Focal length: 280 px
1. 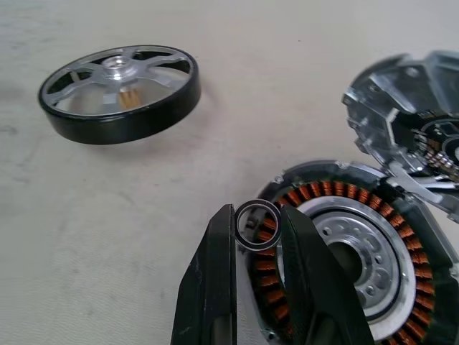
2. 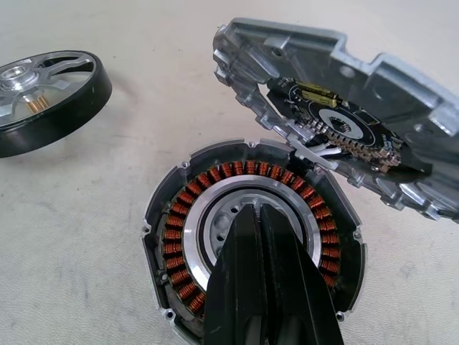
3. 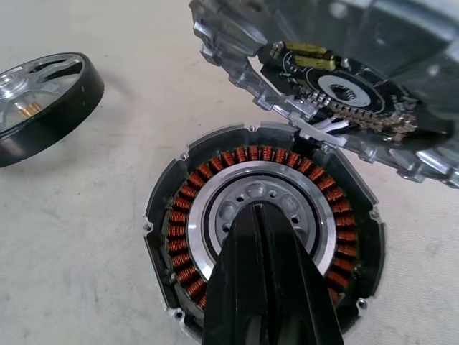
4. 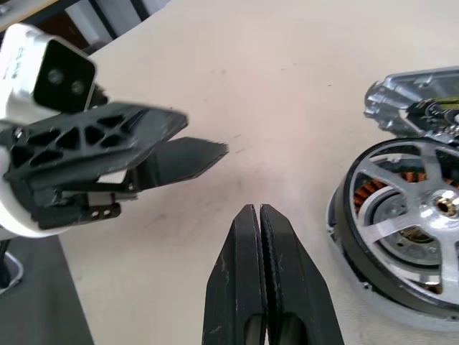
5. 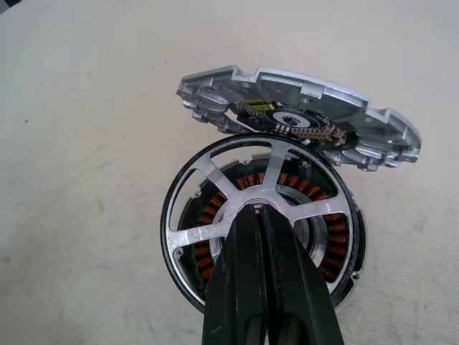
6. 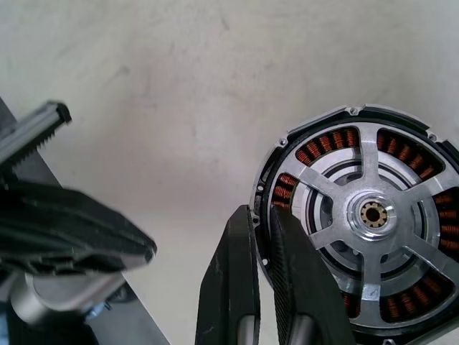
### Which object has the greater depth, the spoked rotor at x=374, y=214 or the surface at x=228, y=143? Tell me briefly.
It's the surface at x=228, y=143.

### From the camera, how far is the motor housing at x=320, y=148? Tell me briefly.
Maybe 10.1 cm.

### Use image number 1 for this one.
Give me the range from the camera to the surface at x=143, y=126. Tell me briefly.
Approximately 13.2 cm.

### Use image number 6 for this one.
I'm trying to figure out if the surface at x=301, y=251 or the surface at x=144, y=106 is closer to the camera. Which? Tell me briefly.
The surface at x=301, y=251, it seems.

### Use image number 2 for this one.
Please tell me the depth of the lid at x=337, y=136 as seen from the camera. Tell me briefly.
Roughly 9.7 cm from the viewpoint.

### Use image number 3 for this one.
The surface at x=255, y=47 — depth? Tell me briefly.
About 7.2 cm from the camera.

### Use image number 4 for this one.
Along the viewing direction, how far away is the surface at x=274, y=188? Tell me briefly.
Somewhere near 22.2 cm.

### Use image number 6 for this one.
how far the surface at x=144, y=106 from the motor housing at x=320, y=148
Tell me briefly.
It's about 13.2 cm.

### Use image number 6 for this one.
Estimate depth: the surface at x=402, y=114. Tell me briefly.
It's roughly 9.5 cm from the lens.

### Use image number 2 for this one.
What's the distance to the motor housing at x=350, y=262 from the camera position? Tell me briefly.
The motor housing at x=350, y=262 sits about 11.5 cm away.

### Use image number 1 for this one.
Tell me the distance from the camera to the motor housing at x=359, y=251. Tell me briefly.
The motor housing at x=359, y=251 sits about 11.7 cm away.

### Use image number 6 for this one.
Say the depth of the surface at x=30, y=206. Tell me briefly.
The depth is 9.9 cm.

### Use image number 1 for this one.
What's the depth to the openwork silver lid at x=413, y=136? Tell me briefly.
Depth: 9.9 cm.

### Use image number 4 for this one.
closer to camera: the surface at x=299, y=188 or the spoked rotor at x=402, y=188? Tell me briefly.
Pretty sure it's the spoked rotor at x=402, y=188.

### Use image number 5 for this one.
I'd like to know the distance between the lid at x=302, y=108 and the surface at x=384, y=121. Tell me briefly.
It's about 2.3 cm.

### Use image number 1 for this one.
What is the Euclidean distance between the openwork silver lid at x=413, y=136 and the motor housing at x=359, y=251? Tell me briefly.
Approximately 5.0 cm.

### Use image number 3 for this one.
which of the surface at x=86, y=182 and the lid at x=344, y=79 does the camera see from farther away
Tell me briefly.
Farther: the surface at x=86, y=182

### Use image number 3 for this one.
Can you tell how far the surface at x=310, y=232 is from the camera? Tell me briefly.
Its depth is about 10.8 cm.

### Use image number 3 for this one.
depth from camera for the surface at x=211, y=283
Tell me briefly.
I'd say 6.5 cm.

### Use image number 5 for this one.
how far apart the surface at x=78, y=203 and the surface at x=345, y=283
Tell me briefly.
About 18.9 cm, straight-line.

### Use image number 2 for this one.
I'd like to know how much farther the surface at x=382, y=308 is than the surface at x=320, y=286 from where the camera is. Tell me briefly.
Around 6.5 cm deeper.

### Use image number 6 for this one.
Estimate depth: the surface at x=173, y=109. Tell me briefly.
Close to 18.4 cm.

